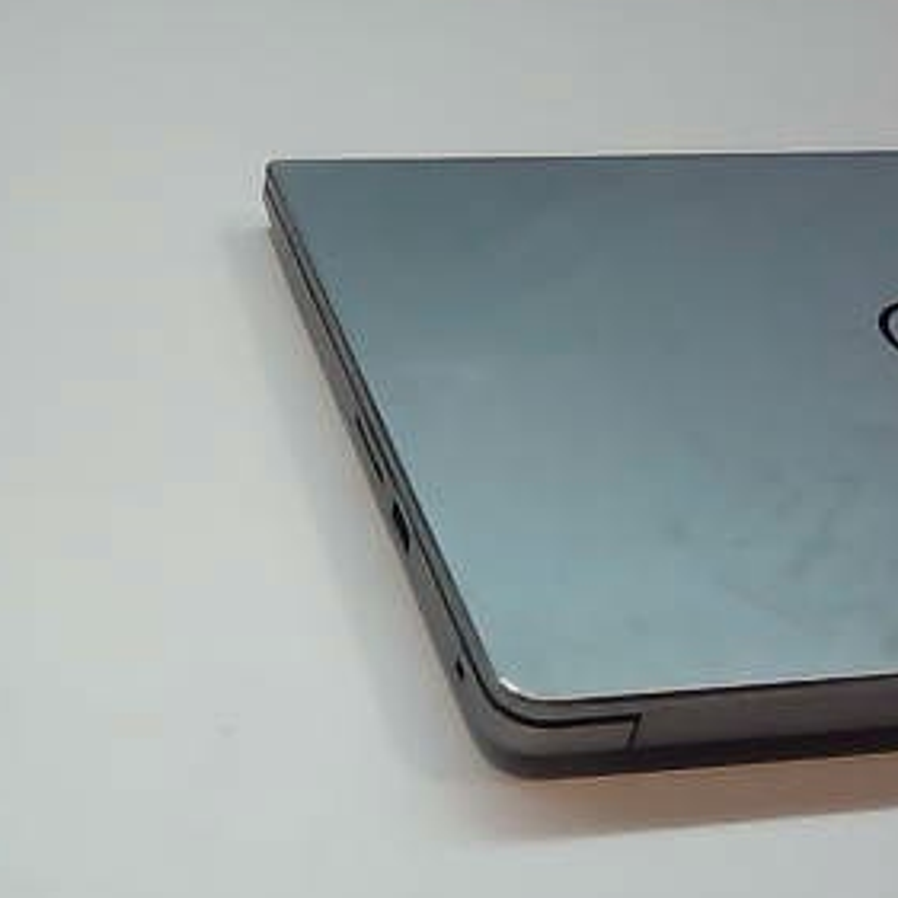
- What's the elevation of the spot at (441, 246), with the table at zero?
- 1.9 centimeters
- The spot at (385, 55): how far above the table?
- 0.0 centimeters
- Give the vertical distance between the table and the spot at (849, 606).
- 2.1 centimeters
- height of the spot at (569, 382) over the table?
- 2.0 centimeters
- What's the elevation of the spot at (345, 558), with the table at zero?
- 0.0 centimeters
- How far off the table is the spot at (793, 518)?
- 2.0 centimeters
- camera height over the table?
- 20.9 centimeters
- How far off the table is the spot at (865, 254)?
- 2.0 centimeters
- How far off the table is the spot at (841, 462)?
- 2.0 centimeters
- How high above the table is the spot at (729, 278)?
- 2.0 centimeters
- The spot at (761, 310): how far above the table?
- 1.9 centimeters
